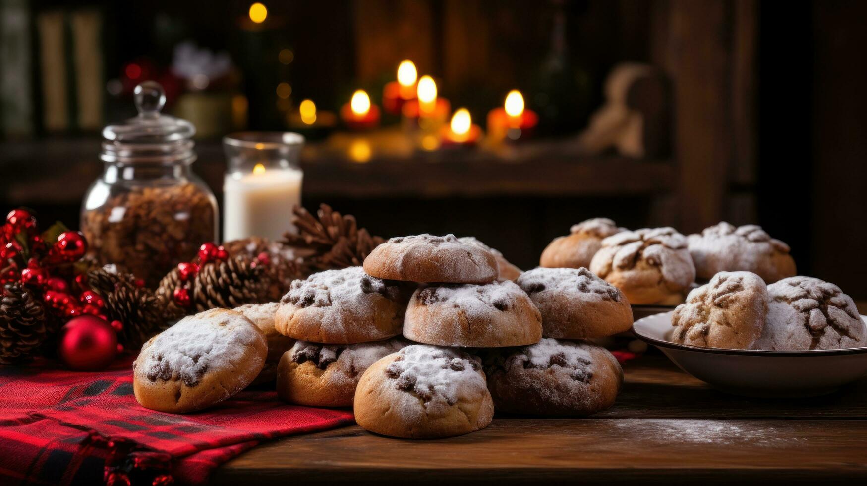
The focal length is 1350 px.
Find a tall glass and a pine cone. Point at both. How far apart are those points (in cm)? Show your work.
Tall glass: at (261, 184), depth ≈ 108.4 cm
Pine cone: at (330, 239), depth ≈ 98.6 cm
Gap in the image plane ≈ 7.7 cm
Depth gap = 108.4 − 98.6 = 9.8 cm
Distance = √(gap in the image plane² + depth gap²) = √(7.7² + 9.8²) = 12.5 cm
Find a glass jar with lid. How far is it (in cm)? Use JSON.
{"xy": [147, 193], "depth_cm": 101.7}
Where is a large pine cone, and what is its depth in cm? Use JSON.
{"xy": [128, 306], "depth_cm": 92.2}
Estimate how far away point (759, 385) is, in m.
0.815
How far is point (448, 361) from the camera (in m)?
0.783
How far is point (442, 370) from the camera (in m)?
0.778
